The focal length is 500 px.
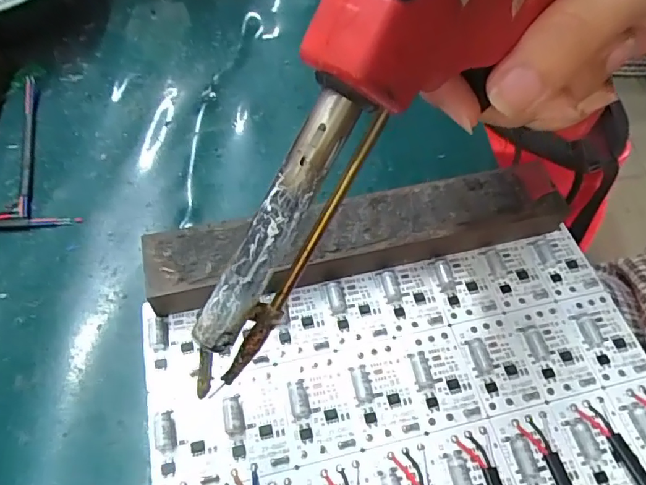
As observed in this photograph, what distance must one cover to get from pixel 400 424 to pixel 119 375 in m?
0.113

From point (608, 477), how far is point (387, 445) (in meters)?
0.082

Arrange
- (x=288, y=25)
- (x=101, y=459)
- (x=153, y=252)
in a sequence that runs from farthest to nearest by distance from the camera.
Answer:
1. (x=288, y=25)
2. (x=153, y=252)
3. (x=101, y=459)

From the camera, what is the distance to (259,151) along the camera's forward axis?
0.268 m

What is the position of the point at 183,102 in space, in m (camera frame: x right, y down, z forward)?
(-0.080, -0.081, 0.285)

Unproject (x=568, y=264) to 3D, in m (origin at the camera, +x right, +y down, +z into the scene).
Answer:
(0.116, 0.010, 0.234)

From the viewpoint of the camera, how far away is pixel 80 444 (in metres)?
0.184

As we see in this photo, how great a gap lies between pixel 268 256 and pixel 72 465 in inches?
4.47

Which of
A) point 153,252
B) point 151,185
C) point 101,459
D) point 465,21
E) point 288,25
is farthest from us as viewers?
point 288,25

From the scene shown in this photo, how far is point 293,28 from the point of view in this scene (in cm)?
33.5

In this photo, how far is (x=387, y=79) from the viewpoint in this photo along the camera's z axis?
0.126 metres

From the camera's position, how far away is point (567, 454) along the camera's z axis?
0.613 feet

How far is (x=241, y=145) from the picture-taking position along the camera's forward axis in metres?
0.270

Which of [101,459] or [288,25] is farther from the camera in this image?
[288,25]

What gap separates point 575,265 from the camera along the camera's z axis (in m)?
0.234

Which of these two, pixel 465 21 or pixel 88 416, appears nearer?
pixel 465 21

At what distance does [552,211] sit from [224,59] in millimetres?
211

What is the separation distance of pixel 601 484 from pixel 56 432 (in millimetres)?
203

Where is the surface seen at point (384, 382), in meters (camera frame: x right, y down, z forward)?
(0.025, 0.057, 0.200)

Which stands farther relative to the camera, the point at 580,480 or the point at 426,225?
the point at 426,225

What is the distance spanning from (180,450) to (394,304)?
0.342ft

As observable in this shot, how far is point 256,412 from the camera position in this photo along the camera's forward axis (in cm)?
19.2

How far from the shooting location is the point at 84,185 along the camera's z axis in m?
0.253
